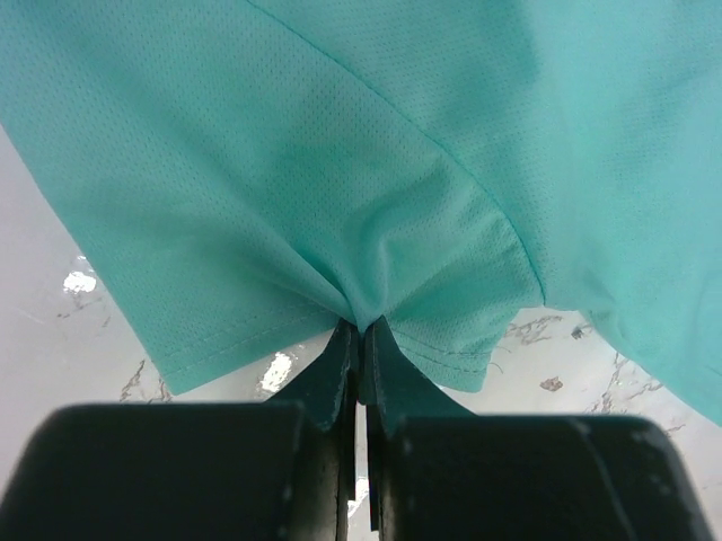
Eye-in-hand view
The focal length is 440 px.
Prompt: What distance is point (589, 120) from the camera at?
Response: 5.7 inches or so.

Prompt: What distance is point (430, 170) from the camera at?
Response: 5.4 inches or so.

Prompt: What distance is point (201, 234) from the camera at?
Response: 5.0 inches or so.

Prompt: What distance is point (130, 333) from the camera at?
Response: 5.3 inches or so.

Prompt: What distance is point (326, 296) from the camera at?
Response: 5.4 inches or so.

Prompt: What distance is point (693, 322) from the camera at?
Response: 7.4 inches or so.

